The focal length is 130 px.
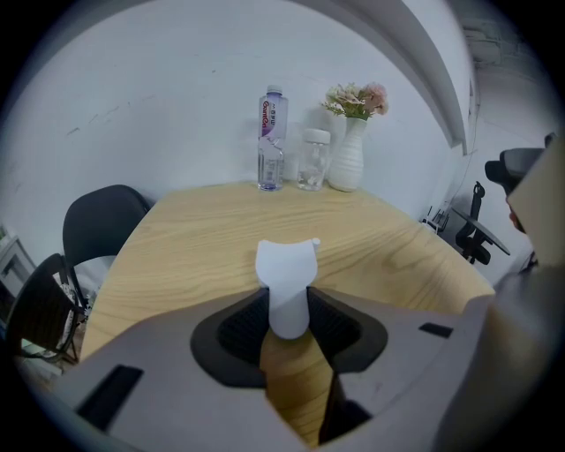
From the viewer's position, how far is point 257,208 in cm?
23.4

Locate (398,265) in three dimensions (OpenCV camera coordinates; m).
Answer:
(0.153, 0.056, 0.144)

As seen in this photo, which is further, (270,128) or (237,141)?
(237,141)

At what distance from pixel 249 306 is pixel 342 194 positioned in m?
0.35

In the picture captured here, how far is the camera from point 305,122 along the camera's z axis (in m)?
0.32

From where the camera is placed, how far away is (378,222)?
23.3cm

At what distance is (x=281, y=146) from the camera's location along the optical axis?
0.865 feet

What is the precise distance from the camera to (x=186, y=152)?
26.0cm

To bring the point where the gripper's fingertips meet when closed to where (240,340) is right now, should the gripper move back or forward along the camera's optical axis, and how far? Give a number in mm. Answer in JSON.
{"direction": "back", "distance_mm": 50}

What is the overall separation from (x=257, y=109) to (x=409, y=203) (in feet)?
3.76

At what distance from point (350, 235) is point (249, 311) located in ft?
0.57

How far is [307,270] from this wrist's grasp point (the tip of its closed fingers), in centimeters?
1.7

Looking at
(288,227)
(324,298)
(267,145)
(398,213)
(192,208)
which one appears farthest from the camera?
(398,213)

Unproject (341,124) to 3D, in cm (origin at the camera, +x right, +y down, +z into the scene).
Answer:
(18.1, -32.6, 35.4)

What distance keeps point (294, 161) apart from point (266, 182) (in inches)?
5.42

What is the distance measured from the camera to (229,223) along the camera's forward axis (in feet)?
0.62

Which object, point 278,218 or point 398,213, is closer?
point 278,218

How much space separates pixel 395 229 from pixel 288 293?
0.823ft

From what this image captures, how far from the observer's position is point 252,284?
11.5cm

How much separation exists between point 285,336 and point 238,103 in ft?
1.40

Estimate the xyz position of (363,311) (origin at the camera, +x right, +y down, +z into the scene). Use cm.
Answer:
(4.0, 4.5, 5.5)

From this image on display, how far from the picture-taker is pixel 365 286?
120mm

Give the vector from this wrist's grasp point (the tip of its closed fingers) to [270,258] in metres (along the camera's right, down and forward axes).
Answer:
(-0.021, -0.023, 0.004)

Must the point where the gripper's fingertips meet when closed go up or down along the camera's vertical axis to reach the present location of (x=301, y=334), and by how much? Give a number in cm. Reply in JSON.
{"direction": "down", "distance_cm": 3.7}

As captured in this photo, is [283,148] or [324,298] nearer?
[324,298]

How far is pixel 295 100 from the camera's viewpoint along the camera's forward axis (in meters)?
0.28

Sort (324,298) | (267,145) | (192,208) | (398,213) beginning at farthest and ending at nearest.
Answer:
(398,213) → (267,145) → (192,208) → (324,298)
